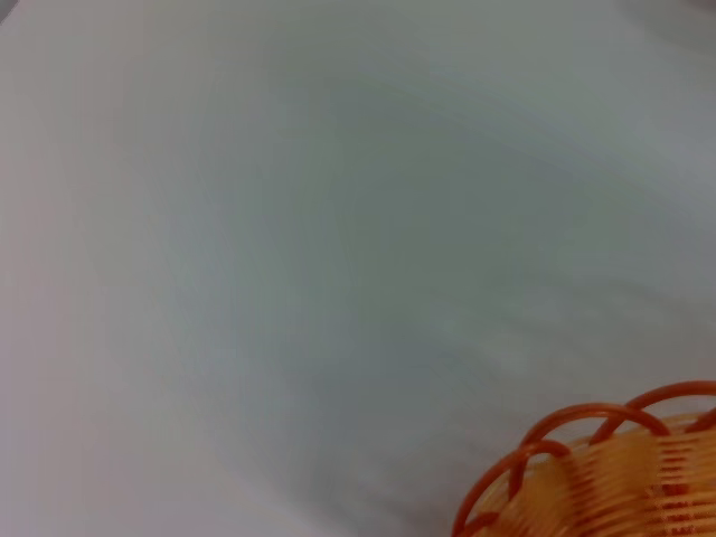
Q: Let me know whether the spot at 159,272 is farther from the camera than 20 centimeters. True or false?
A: True.
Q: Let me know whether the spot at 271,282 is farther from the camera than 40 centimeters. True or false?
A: False.
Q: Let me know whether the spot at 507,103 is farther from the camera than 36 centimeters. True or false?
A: False.
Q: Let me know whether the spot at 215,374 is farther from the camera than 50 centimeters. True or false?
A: False.
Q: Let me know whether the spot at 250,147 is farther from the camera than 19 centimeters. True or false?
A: True.
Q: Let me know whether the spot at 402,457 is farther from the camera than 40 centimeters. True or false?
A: False.
